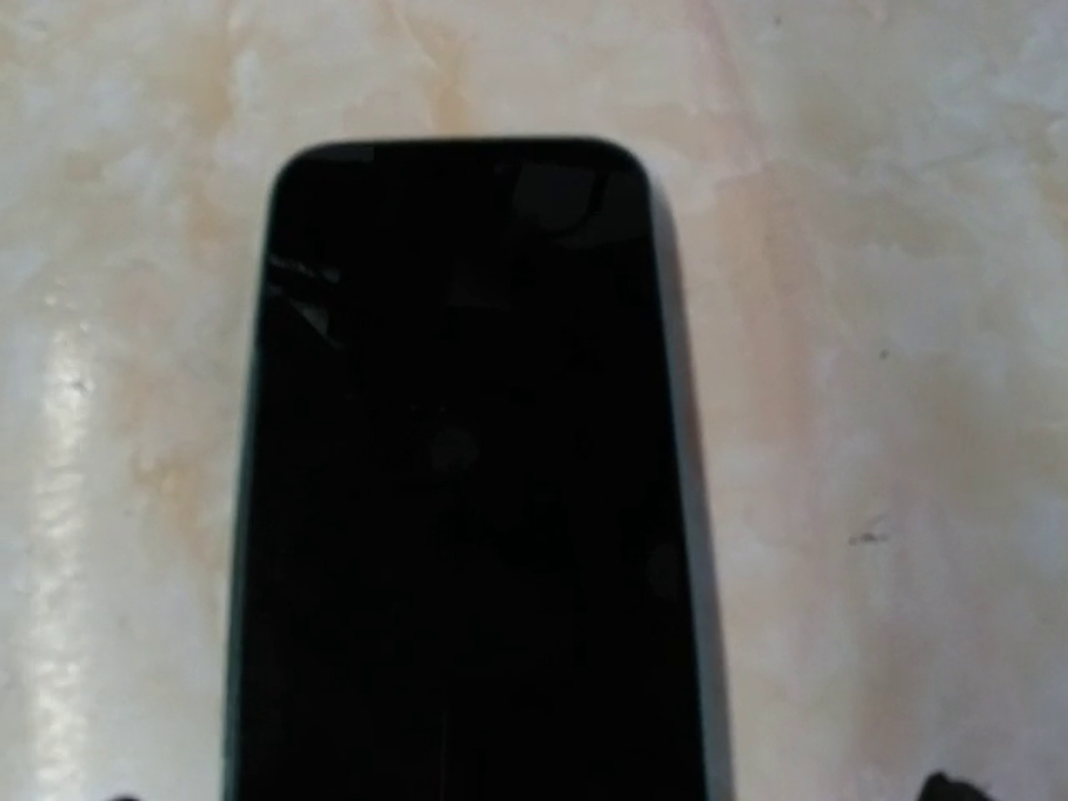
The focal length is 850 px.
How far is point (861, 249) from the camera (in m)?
0.165
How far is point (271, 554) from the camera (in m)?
0.127
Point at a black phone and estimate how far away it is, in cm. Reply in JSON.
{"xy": [464, 608], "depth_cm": 12.4}
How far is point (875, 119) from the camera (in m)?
0.181
